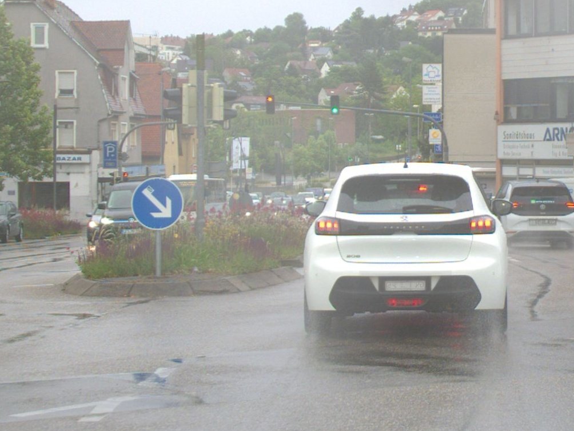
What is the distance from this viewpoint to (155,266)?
23198mm

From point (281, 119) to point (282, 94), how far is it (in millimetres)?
310

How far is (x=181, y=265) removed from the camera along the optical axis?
22.9 metres

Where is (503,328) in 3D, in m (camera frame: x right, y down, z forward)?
(1.69, 0.88, 15.25)

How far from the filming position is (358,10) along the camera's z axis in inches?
881

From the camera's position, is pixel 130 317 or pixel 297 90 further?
pixel 297 90

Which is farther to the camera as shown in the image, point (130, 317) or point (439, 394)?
point (130, 317)

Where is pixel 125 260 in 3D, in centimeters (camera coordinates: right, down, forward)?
(-190, 52, 2323)

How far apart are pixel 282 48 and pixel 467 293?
25.7 feet

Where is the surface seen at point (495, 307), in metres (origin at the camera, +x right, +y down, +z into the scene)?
(1.62, 0.71, 15.19)

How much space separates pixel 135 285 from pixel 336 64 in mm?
3399

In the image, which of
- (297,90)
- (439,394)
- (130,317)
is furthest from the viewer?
(297,90)

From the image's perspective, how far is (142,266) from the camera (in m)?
23.1

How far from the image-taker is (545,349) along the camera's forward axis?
49.3ft

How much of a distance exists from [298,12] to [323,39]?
439 millimetres

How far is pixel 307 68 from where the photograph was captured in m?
22.6

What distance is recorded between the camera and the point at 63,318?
62.5ft

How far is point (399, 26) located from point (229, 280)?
3491 millimetres

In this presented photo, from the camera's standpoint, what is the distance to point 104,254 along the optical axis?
24608 mm

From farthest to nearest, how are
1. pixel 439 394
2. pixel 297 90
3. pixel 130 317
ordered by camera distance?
1. pixel 297 90
2. pixel 130 317
3. pixel 439 394

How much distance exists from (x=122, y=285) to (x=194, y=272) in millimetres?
941

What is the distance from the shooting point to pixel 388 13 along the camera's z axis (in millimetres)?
22381
